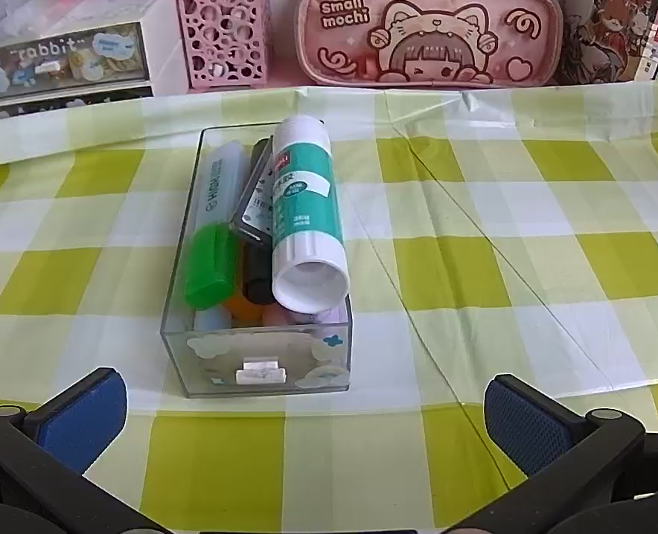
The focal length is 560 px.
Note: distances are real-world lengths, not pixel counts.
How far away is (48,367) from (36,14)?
10.19 inches

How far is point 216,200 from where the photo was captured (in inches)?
10.88

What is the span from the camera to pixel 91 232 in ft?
1.058

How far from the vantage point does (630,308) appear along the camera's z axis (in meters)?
0.264

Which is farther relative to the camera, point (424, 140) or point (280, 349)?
point (424, 140)

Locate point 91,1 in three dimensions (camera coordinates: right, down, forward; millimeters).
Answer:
(-195, -219, 392)

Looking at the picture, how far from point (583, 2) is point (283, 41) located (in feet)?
0.926

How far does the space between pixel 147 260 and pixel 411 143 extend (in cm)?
20.0

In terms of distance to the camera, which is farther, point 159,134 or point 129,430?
point 159,134

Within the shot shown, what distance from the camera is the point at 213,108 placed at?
1.240 ft

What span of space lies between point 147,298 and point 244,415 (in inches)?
3.62

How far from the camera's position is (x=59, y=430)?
0.334 ft

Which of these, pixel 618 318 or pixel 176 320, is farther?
pixel 618 318

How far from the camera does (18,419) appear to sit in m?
0.093

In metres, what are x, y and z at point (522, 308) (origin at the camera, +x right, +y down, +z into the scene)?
(0.098, 0.021, 0.268)

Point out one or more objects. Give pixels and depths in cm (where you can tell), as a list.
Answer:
- pink pencil case (430, 24): 40.6 cm
- clear plastic box (192, 359)
- green-capped highlighter (211, 262): 24.2 cm
- green checked tablecloth (572, 225): 31.6 cm
- pink mesh pen holder (225, 28)

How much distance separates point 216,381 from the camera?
225 millimetres

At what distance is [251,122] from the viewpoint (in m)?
0.391
